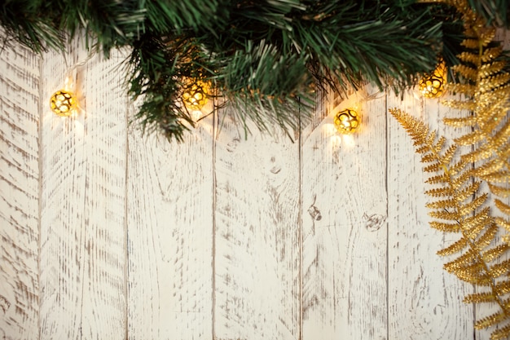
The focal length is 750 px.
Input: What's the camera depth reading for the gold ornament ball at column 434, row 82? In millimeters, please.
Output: 756
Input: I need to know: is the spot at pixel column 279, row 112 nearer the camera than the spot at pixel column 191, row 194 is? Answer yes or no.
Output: yes
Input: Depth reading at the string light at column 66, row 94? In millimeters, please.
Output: 787
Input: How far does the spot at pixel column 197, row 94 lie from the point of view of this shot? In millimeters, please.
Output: 764
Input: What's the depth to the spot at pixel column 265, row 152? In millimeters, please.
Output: 794
